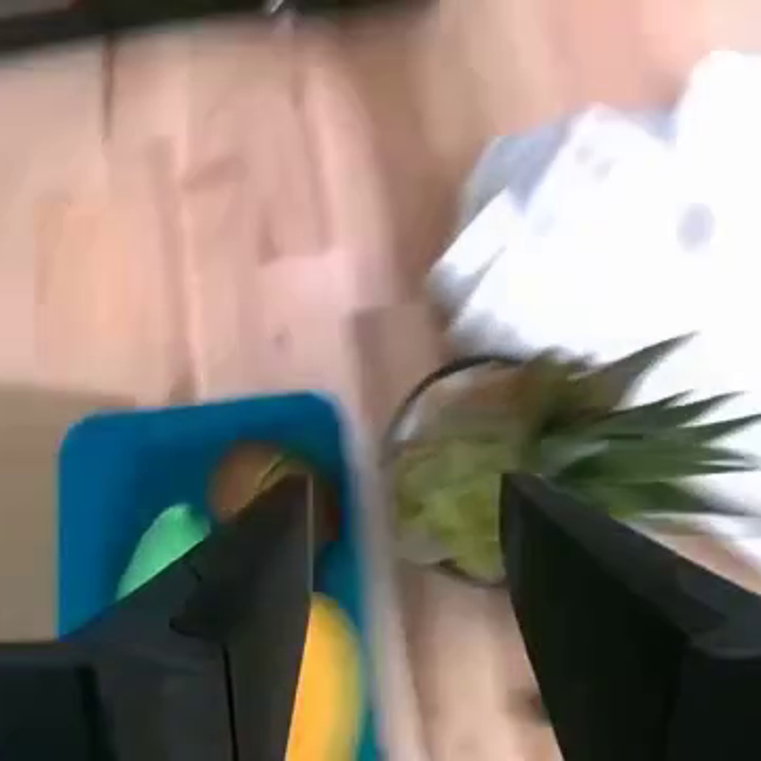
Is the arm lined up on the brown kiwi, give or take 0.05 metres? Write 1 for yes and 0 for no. 0
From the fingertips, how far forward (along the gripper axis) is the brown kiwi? It's 0.181 metres.
